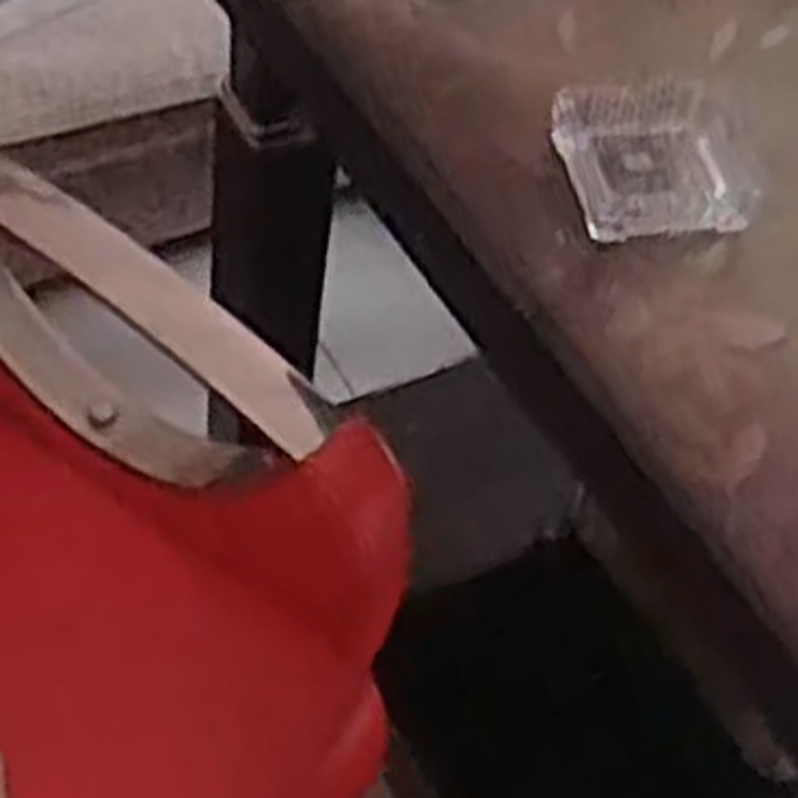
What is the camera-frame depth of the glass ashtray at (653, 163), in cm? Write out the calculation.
Opposite edges: (560, 161), (749, 163)
Physical size parallel to the image plane ≈ 11.5 cm
Apparent size = √((749 - 560)² + (163 - 161)²) = 189 px
Focal length ≈ 1450 px
Depth = focal length × physical size / apparent size = 1450 × 11.5 / 189 = 88.2 cm
